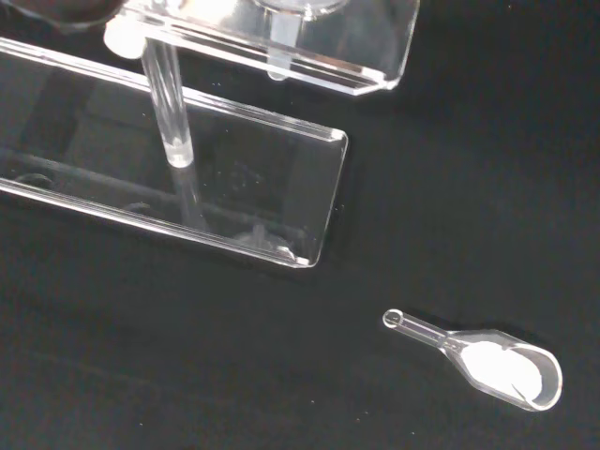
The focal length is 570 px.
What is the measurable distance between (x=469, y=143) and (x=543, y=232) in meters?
0.076

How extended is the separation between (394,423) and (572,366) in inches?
4.53

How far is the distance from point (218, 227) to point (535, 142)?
0.731 feet

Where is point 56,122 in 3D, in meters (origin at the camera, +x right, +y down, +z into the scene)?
(-0.153, -0.065, 0.360)

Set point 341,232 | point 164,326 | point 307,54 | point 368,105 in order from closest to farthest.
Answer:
point 307,54
point 164,326
point 341,232
point 368,105

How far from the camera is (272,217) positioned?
0.355 meters

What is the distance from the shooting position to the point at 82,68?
37.5 centimetres

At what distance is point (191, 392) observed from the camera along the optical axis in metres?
0.316

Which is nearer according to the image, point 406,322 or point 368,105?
point 406,322

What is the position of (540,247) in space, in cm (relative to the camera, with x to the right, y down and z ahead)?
(15.2, 1.4, 36.9)

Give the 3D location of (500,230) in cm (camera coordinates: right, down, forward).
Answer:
(12.7, 0.3, 37.0)

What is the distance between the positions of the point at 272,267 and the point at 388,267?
7.2 centimetres

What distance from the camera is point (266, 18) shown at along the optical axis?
0.180m

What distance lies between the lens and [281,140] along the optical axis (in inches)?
14.72

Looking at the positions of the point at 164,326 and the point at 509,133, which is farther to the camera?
the point at 509,133

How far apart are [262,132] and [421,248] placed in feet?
0.417

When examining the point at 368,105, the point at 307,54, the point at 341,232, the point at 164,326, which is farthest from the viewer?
the point at 368,105

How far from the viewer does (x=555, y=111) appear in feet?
1.329

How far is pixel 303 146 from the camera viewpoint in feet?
1.227

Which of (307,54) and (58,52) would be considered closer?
(307,54)

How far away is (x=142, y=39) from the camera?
21.0 centimetres

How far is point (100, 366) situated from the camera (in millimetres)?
316

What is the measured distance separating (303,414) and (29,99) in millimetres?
256
